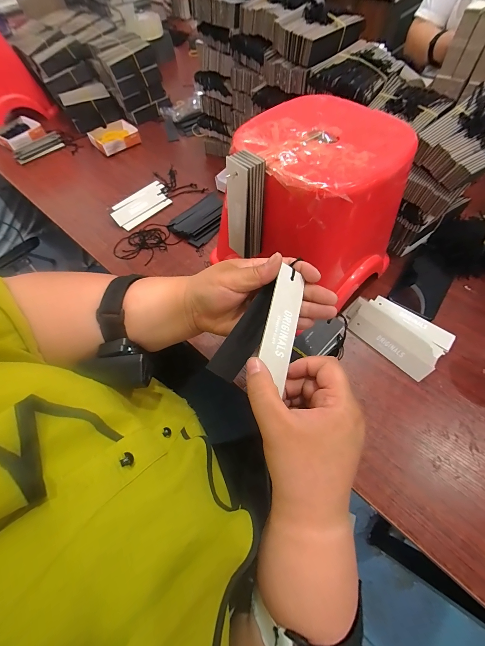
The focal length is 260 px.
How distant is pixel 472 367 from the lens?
38.0 centimetres

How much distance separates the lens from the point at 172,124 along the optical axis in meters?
0.761

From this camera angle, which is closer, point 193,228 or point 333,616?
point 333,616

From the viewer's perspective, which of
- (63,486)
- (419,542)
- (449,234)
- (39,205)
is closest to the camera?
(63,486)

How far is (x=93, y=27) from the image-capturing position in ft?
2.562

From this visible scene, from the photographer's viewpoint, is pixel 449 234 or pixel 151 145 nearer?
pixel 449 234

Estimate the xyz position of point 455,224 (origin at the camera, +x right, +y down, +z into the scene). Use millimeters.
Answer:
(394, -182, 474)

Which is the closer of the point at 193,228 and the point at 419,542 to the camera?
the point at 419,542

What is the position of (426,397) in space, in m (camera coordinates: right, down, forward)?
(0.260, 0.105, 0.363)

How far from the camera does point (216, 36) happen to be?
20.49 inches

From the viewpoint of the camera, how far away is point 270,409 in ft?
0.583

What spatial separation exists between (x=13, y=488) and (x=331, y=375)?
0.203 meters

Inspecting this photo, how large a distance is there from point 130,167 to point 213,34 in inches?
13.39

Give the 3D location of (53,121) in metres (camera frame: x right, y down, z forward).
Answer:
(-0.579, -0.617, 0.787)

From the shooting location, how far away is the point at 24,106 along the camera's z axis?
760 mm

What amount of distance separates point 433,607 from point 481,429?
0.872 metres

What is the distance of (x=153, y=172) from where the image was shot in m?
0.662

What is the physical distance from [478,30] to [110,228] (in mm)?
896

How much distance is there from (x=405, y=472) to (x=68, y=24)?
4.794ft

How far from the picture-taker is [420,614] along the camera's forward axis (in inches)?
30.49

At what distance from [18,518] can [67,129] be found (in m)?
1.009

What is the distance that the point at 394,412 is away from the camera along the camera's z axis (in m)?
0.357

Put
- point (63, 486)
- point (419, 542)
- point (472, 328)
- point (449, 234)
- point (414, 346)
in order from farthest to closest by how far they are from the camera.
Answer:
point (449, 234) → point (472, 328) → point (414, 346) → point (419, 542) → point (63, 486)
